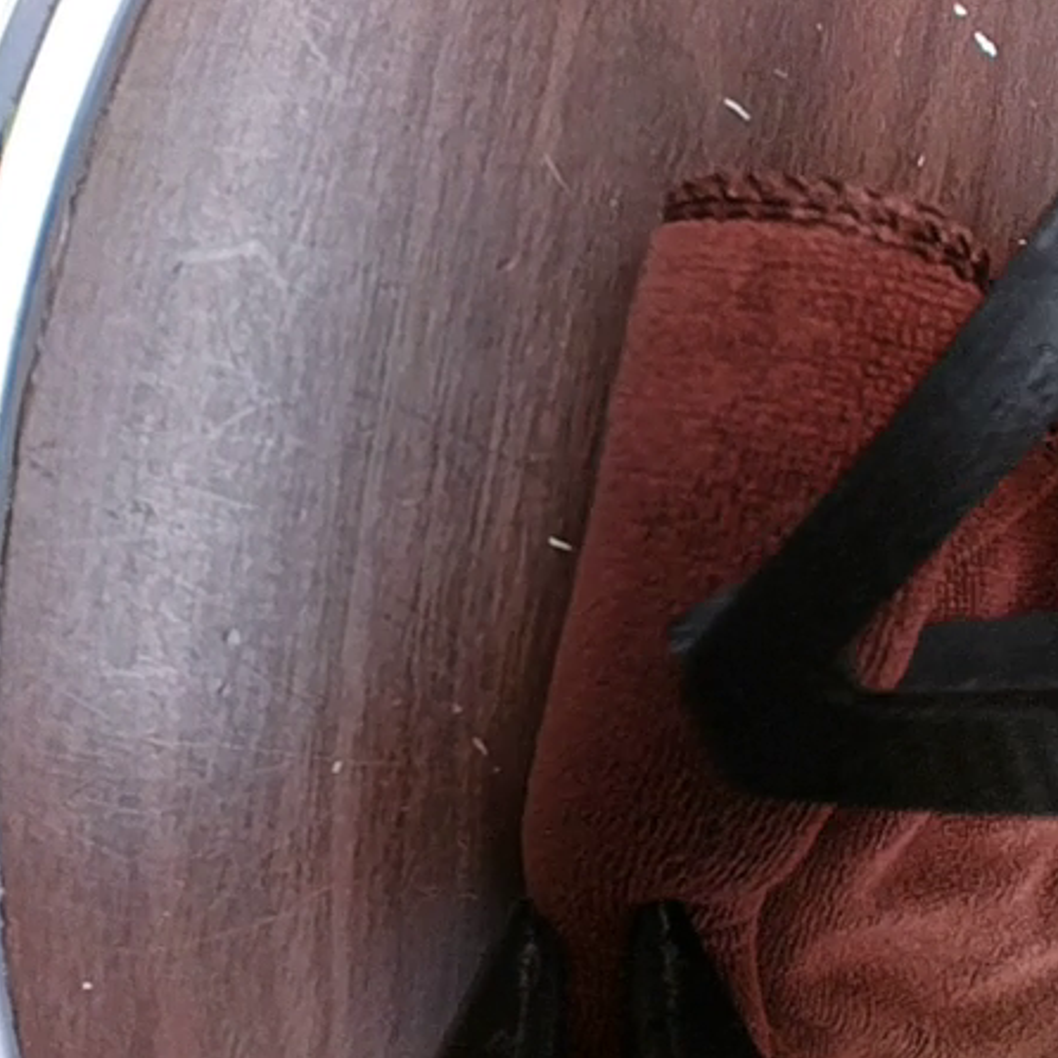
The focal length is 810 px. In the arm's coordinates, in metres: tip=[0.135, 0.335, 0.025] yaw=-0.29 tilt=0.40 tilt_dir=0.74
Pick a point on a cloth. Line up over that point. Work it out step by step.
Cloth: at (900, 945)
Spot straight below the gripper: (596, 933)
Error right in the image: about 0.048 m
Error up in the image: about -0.015 m
Image right, in the arm's axes = (cos(yaw), sin(yaw)) = (cos(-0.29), sin(-0.29)) = (0.958, -0.286)
Image up, in the arm's axes = (-sin(yaw), cos(yaw)) = (0.286, 0.958)
Move = error right * image right + error up * image up = 0.048 * (0.958, -0.286) + (-0.015) * (0.286, 0.958) = (0.042, -0.028) m
New position = tip + move = (0.135, 0.335) + (0.042, -0.028) = (0.177, 0.307) m
Length of the move = sqrt(0.042^2 + (-0.028)^2) = 0.050 m
Already lined up (within 0.02 m)? 0.050 >= 0.02, so no
